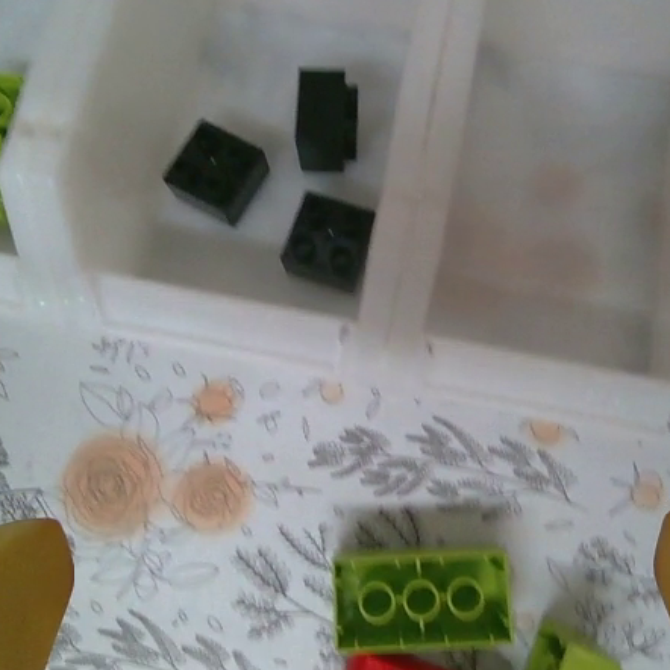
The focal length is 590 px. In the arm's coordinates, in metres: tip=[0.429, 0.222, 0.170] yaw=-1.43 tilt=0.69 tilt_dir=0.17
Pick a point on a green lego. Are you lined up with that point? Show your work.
Green lego: at (402, 601)
Going straight down, the gripper lands at: (370, 499)
Error right in the picture ≈ 0.011 m
Error up in the picture ≈ -0.035 m
Picture right, in the arm's axes = (cos(yaw), sin(yaw)) = (cos(-1.43), sin(-1.43)) = (0.140, -0.990)
Picture up, in the arm's axes = (-sin(yaw), cos(yaw)) = (0.990, 0.140)
Move = error right · picture right + error up · picture up = 0.011 · (0.140, -0.990) + (-0.035) · (0.990, 0.140) = (-0.033, -0.016) m
Target = tip + move = (0.429, 0.222) + (-0.033, -0.016) = (0.396, 0.206) m
Length of the move = √((-0.033)² + (-0.016)²) = 0.037 m
Lined up (within 0.02 m)? 0.037 ≥ 0.02, so no
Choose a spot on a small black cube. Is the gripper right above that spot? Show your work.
Small black cube: at (217, 175)
Going straight down, the gripper lands at: (370, 499)
Error right in the picture ≈ -0.059 m
Error up in the picture ≈ 0.130 m
Picture right, in the arm's axes = (cos(yaw), sin(yaw)) = (cos(-1.43), sin(-1.43)) = (0.140, -0.990)
Picture up, in the arm's axes = (-sin(yaw), cos(yaw)) = (0.990, 0.140)
Move = error right · picture right + error up · picture up = -0.059 · (0.140, -0.990) + 0.130 · (0.990, 0.140) = (0.120, 0.077) m
Target = tip + move = (0.429, 0.222) + (0.120, 0.077) = (0.549, 0.299) m
Length of the move = √(0.120² + 0.077²) = 0.143 m
Lined up (within 0.02 m)? 0.143 ≥ 0.02, so no
